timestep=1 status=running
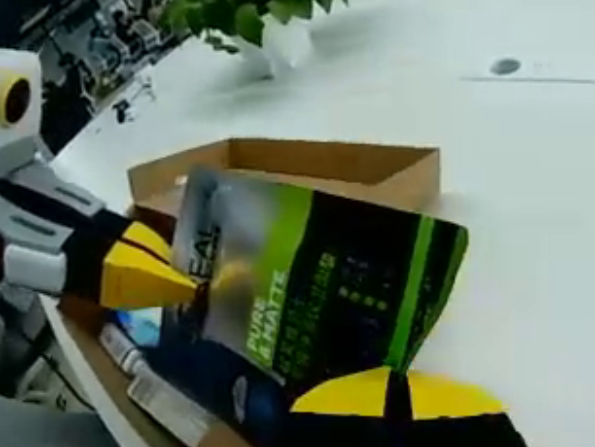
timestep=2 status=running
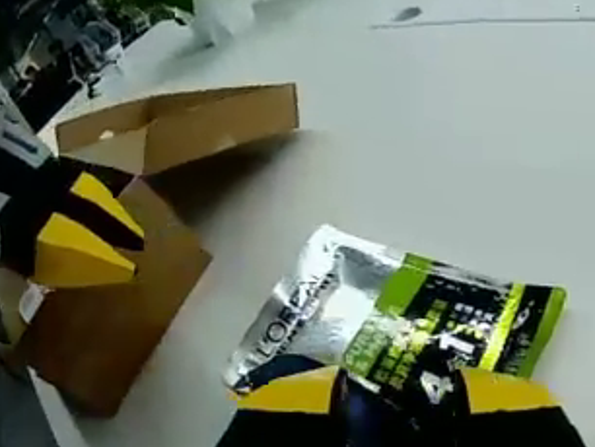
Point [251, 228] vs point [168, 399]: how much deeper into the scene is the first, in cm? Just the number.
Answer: 6.9
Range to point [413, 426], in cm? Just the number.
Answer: 16.4
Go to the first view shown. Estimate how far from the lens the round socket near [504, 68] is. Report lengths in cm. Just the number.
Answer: 44.6
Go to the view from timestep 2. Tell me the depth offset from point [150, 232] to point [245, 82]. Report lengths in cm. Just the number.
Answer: 27.2
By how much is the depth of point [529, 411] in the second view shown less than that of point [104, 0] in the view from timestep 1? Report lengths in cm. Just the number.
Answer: 552.4
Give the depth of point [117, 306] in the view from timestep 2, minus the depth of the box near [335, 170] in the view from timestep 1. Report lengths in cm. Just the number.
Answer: -15.6
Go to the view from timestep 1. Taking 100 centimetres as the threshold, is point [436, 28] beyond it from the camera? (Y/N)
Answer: N
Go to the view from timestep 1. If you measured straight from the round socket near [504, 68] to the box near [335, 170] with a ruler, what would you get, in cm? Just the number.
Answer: 26.3
